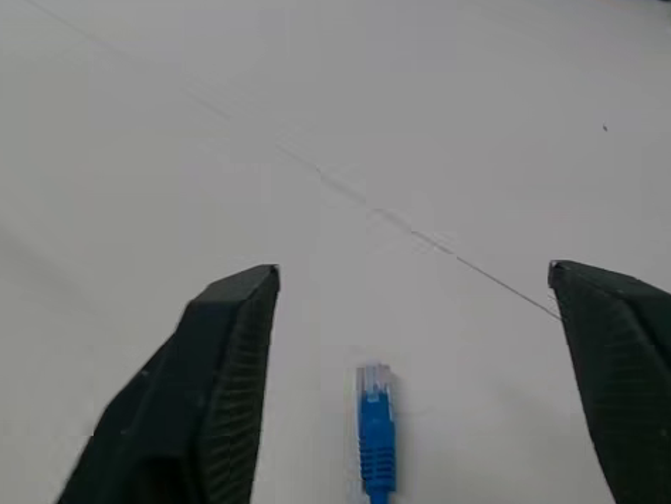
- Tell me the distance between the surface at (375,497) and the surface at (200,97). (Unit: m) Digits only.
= 0.22
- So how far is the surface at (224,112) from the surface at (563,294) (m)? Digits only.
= 0.22
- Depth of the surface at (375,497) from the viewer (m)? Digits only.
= 0.15
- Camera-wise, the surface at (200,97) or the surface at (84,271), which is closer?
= surface at (84,271)
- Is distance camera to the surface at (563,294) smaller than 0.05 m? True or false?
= False
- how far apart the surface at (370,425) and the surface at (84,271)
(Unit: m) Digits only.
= 0.13
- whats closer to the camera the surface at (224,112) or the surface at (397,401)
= surface at (397,401)
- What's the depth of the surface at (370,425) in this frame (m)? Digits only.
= 0.16
